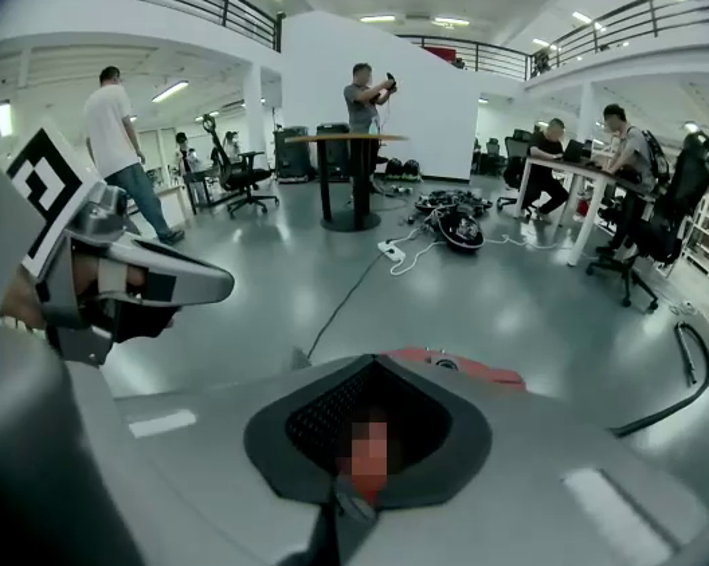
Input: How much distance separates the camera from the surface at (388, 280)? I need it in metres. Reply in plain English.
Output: The z-distance from the camera to the surface at (388, 280) is 1.08 meters.
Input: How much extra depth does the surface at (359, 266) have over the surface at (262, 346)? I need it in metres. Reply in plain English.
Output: Behind the surface at (262, 346), at a greater camera distance, sits the surface at (359, 266), by 0.41 meters.
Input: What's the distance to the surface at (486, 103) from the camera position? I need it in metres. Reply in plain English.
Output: The camera sees the surface at (486, 103) at a depth of 3.59 meters.
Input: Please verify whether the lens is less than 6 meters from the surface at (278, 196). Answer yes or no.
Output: Yes.
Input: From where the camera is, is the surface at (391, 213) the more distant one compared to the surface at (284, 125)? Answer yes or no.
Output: No.
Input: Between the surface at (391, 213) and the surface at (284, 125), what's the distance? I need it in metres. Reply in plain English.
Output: Measured point to point, the surface at (391, 213) and the surface at (284, 125) are 3.44 meters apart.
